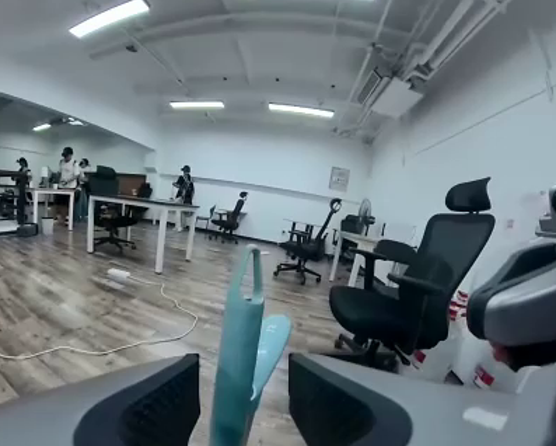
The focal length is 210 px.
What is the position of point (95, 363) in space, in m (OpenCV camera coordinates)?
(-0.833, 0.636, 0.619)

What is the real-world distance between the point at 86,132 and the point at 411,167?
793.8 centimetres

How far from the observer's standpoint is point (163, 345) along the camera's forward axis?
92.6cm

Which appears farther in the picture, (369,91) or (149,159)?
(149,159)

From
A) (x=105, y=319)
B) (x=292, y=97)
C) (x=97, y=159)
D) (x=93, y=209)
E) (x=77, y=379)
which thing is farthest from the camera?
(x=97, y=159)

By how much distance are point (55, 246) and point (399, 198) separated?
5143 millimetres

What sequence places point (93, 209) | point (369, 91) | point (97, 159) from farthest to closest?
point (97, 159)
point (369, 91)
point (93, 209)

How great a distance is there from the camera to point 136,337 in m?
0.914

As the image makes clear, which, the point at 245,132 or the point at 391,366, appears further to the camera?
the point at 245,132

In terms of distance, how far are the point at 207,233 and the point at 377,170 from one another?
425.5 centimetres

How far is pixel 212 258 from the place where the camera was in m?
2.931

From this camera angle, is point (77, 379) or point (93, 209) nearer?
point (77, 379)

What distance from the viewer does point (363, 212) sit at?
13.909 ft

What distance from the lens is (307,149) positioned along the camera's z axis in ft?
17.389

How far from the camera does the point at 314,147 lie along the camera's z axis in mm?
5299

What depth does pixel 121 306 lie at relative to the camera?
115.4 cm

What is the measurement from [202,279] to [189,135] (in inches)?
182.03

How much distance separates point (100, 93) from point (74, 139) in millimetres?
2848

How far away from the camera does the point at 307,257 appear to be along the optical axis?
2724mm

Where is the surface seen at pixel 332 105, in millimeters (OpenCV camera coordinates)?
(1133, -2358, 4141)

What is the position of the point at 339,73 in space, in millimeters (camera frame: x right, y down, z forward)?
(1104, -2553, 3357)

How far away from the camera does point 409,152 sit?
3.294m

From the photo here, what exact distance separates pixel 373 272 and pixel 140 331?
1462mm
